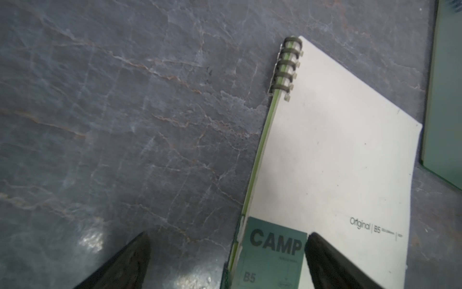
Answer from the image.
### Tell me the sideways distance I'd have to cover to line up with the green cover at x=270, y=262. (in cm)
right 3.0

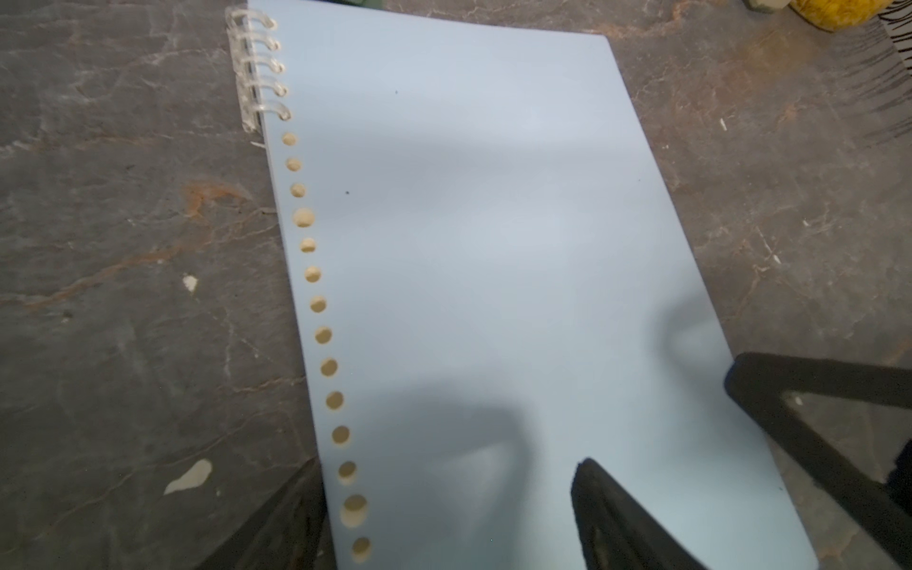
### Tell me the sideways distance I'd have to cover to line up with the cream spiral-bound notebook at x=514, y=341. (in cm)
right 2.3

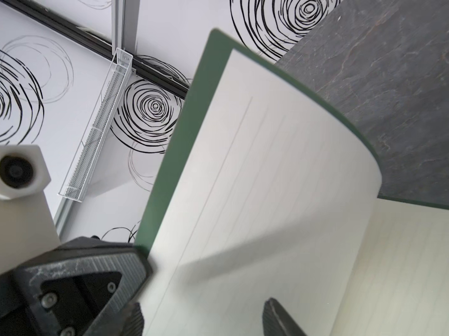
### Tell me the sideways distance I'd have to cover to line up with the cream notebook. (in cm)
right 3.4

